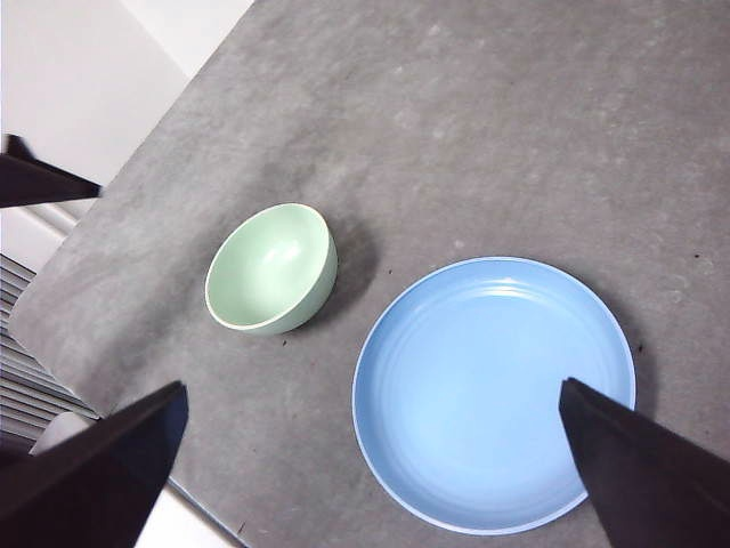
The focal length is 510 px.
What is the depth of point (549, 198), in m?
0.443
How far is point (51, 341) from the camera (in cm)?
64.9
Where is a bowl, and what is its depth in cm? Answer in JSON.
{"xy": [272, 268], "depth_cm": 54.6}
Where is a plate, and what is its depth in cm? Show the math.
Position in the image: (495, 395)
Opposite edges: (421, 519), (557, 269)
Size in the image = sqrt((557 - 421)^2 + (519 - 269)^2) = 285 px
Physical size ≈ 19.7 cm
Depth = focal length * physical size / size in the image = 510 * 19.7 / 285 = 35.3 cm
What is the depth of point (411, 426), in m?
0.387
